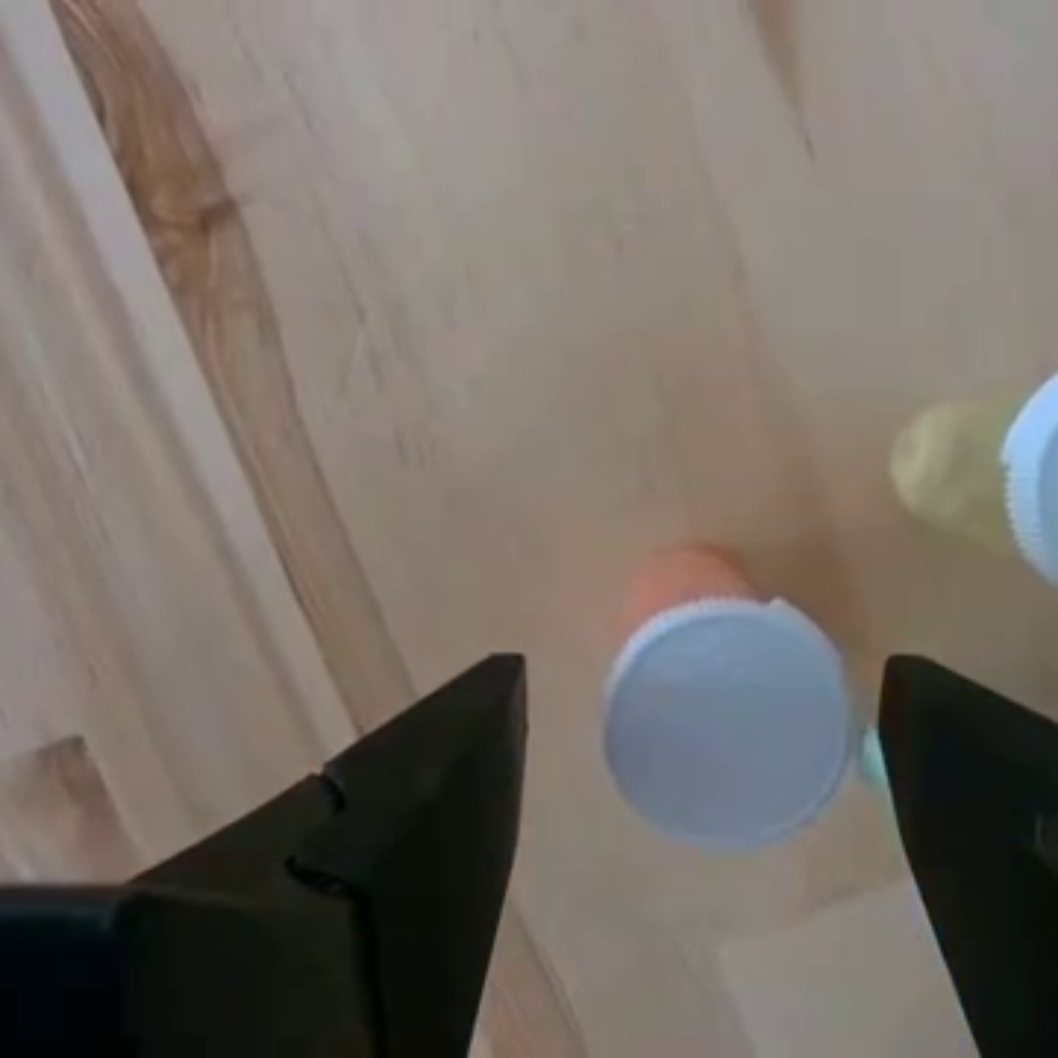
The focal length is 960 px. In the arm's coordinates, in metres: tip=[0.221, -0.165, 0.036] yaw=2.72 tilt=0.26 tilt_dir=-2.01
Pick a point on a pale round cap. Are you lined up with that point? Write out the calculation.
Pale round cap: at (730, 703)
Where the gripper would land: (722, 702)
Gap right in the image ≈ 0.000 m
Gap up in the image ≈ 0.003 m
Image right, in the arm's axes = (cos(yaw), sin(yaw)) = (cos(2.72), sin(2.72)) = (-0.912, 0.409)
Image up, in the arm's axes = (-sin(yaw), cos(yaw)) = (-0.409, -0.912)
Move = gap right × image right + gap up × image up = 0.000 × (-0.912, 0.409) + 0.003 × (-0.409, -0.912) = (-0.001, -0.003) m
Target = tip + move = (0.221, -0.165) + (-0.001, -0.003) = (0.220, -0.168) m
Distance to move = √((-0.001)² + (-0.003)²) = 0.003 m
Lined up (within 0.02 m)? 0.003 < 0.02, so yes
